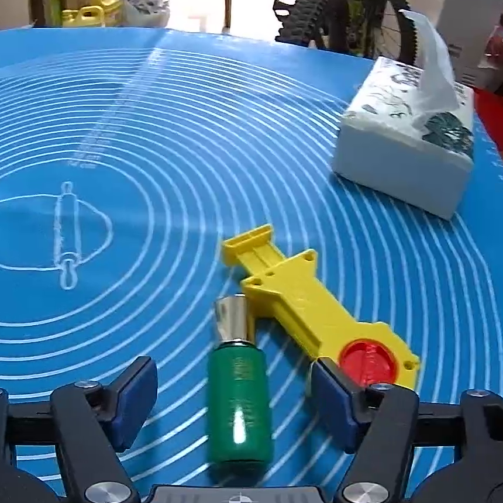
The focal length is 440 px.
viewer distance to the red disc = 17.2cm
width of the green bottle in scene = 2.4cm
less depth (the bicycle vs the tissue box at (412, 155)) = the tissue box
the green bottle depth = 16.7cm
